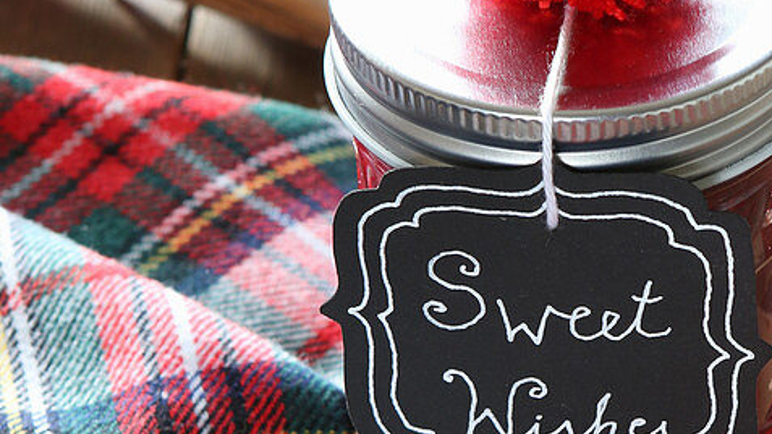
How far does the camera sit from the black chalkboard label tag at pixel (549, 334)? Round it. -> about 41 cm
